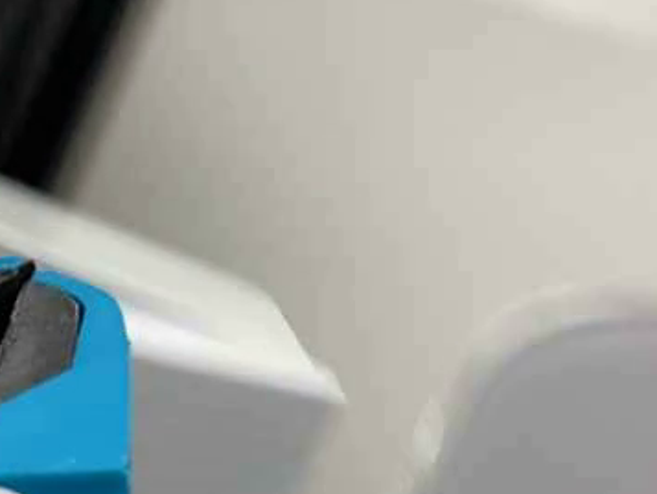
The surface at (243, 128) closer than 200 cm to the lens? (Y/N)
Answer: Y
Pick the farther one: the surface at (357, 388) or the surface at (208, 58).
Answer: the surface at (208, 58)
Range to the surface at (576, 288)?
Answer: 81.7 cm
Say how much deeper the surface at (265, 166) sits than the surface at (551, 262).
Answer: 14.2 cm
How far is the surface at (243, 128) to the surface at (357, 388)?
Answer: 33.8 cm
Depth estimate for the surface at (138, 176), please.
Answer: 107.5 cm
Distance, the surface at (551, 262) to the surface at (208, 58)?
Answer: 49.3 cm
